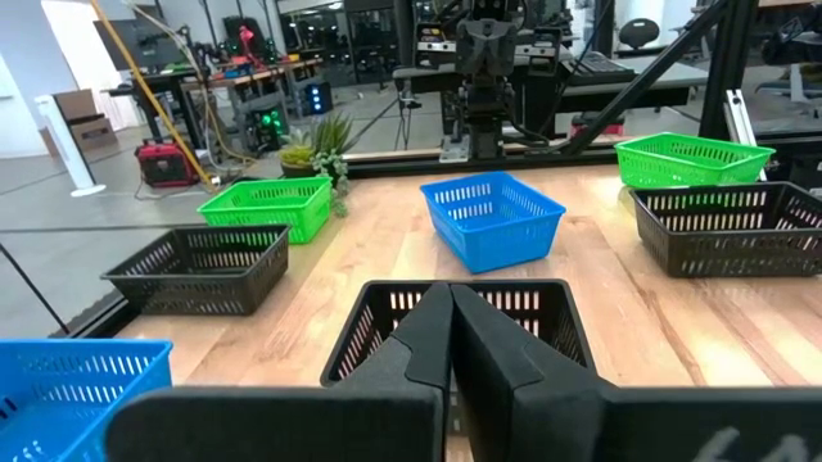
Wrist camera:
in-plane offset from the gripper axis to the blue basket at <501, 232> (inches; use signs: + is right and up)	[2.9, -3.2]
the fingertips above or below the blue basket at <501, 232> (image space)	below
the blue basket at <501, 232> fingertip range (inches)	12.1
